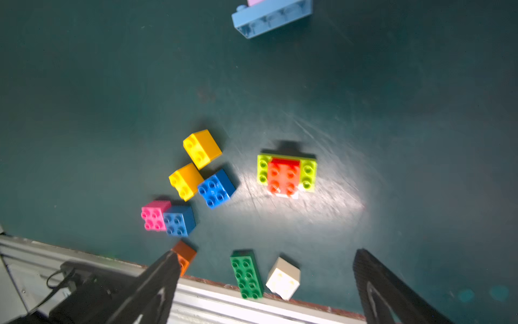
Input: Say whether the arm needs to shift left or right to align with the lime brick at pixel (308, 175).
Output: Right
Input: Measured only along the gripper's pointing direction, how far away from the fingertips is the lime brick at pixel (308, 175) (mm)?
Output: Approximately 108 mm
